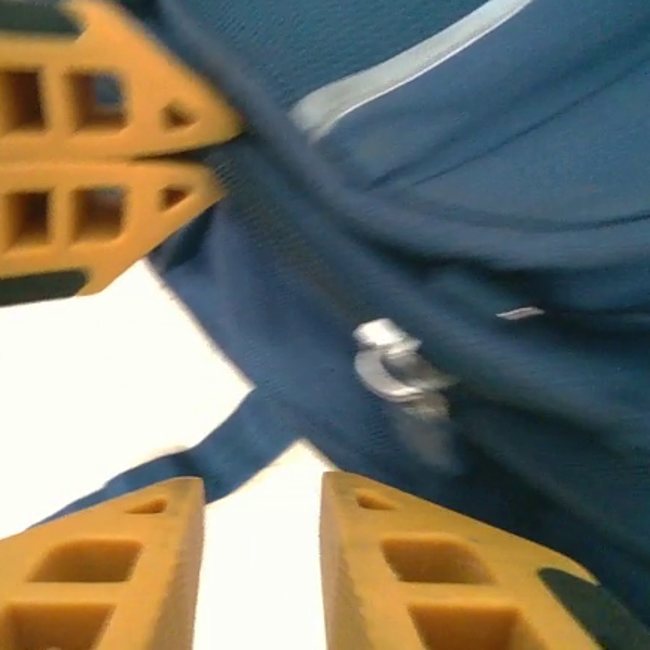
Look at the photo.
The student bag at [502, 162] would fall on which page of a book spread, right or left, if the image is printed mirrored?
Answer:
Left
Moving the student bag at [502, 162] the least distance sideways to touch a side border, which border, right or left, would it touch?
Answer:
Right
